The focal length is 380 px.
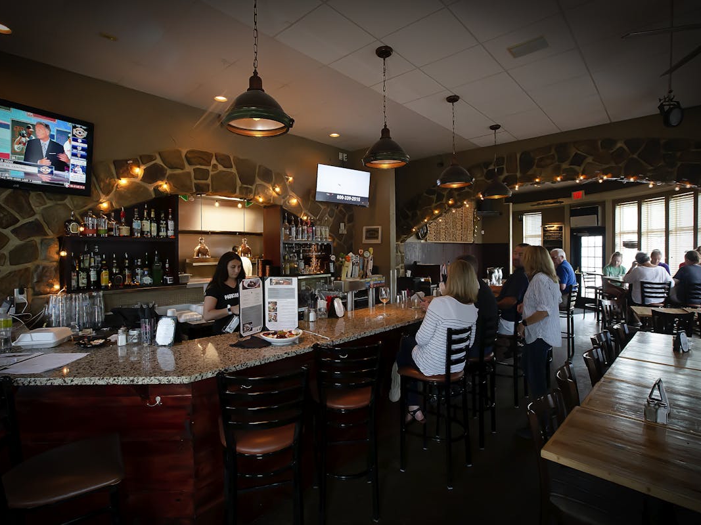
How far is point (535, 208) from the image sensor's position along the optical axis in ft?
40.2

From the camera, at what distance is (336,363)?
2263mm

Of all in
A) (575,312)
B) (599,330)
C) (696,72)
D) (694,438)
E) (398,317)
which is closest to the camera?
(694,438)

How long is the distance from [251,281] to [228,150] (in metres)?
3.40

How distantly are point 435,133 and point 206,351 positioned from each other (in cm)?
541

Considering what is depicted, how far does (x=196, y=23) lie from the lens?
321 centimetres

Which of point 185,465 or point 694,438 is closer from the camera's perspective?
point 694,438

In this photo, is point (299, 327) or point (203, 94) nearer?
point (299, 327)

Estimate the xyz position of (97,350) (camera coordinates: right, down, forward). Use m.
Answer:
(-1.65, 0.58, 2.47)

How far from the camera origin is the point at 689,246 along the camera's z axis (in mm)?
8226

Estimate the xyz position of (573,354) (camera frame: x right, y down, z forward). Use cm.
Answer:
(358, 147, 601)

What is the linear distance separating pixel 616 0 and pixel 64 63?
5.18 meters

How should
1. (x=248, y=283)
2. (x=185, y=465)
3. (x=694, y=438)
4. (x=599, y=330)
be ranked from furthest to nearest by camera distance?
(x=599, y=330) → (x=248, y=283) → (x=185, y=465) → (x=694, y=438)

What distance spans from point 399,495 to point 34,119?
4777mm

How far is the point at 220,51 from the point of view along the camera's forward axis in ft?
12.0

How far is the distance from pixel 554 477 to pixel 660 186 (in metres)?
9.77

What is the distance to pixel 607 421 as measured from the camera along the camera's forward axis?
182 centimetres

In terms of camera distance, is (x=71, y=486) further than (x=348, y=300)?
No

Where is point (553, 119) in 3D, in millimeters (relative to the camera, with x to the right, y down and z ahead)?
(3089, -2175, 5687)

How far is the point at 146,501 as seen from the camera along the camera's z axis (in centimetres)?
211

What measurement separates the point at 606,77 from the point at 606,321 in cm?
491

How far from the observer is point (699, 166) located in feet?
17.0

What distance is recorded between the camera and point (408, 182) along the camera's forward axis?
8242 mm
